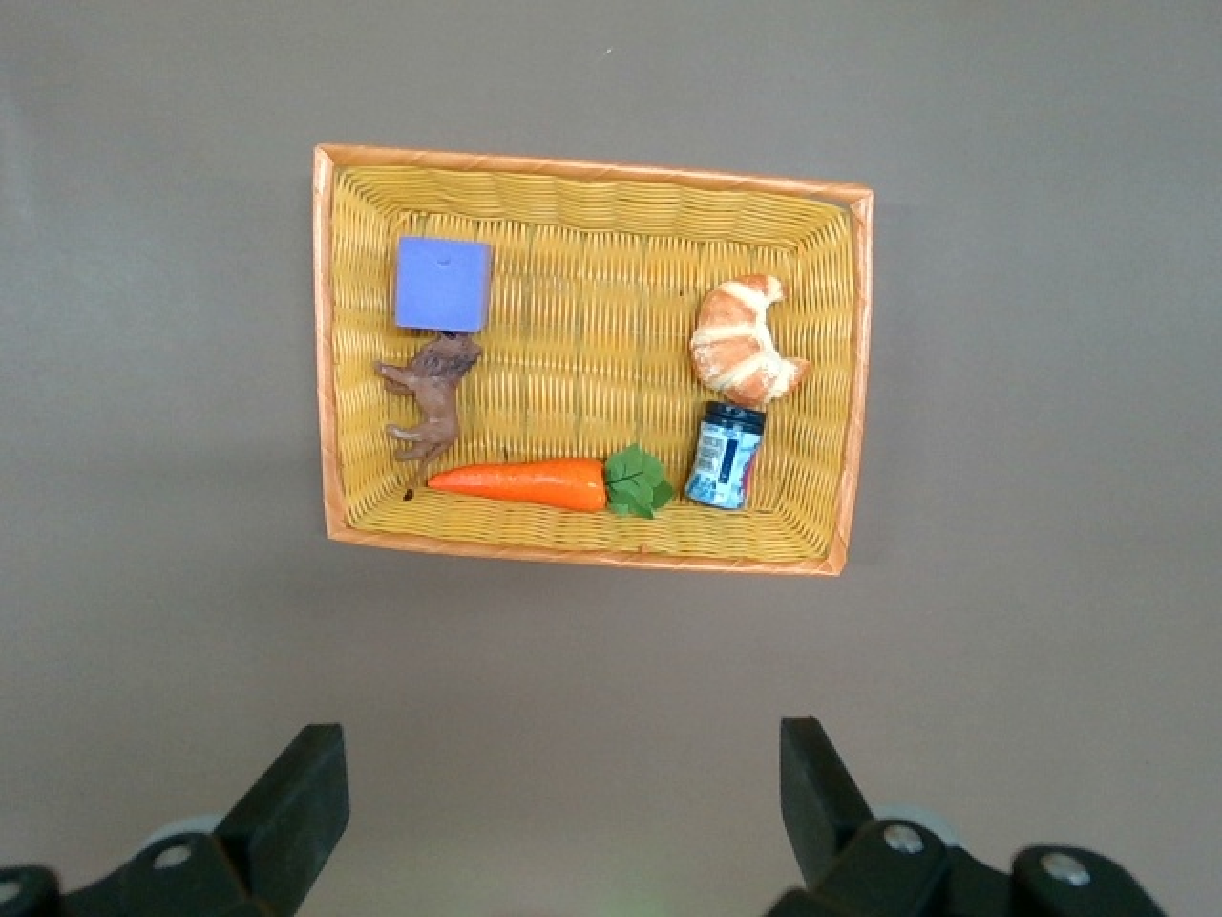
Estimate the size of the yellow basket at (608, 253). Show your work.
Real size ≈ 39.3 cm
Edge pixels: (317, 344), (866, 381)
Size in the image = √((866 − 317)² + (381 − 344)²) = 550 px
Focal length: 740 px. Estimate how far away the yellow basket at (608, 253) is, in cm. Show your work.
Distance = focal length × real size ÷ size in the image = 740 × 39.3 ÷ 550 = 52.9 cm
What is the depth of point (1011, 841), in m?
0.66
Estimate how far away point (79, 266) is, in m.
0.56
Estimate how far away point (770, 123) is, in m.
0.56
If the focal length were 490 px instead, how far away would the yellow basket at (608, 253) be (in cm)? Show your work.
Distance = focal length × real size ÷ size in the image = 490 × 39.3 ÷ 550 = 35.0 cm
